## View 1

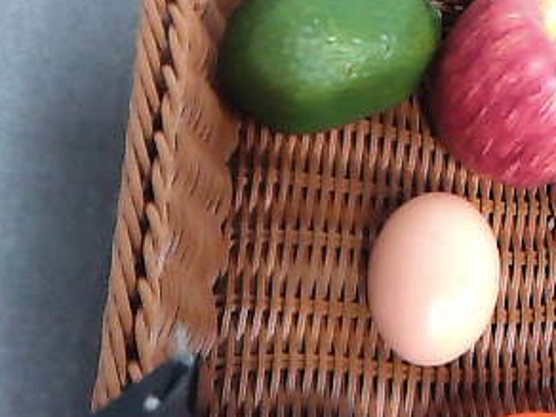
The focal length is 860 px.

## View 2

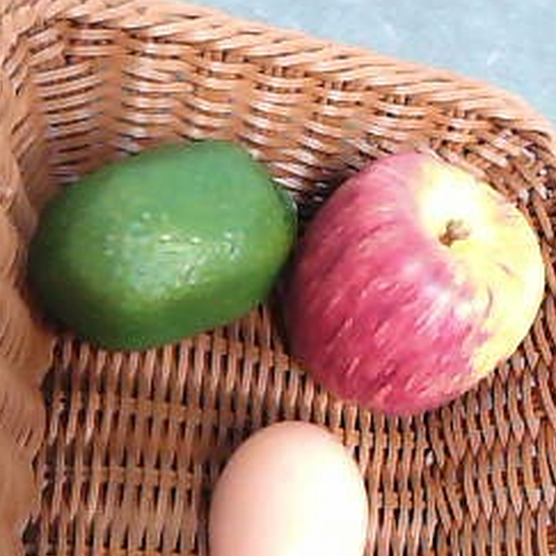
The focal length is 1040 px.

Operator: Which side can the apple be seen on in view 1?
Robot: right
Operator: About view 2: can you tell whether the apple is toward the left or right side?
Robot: right
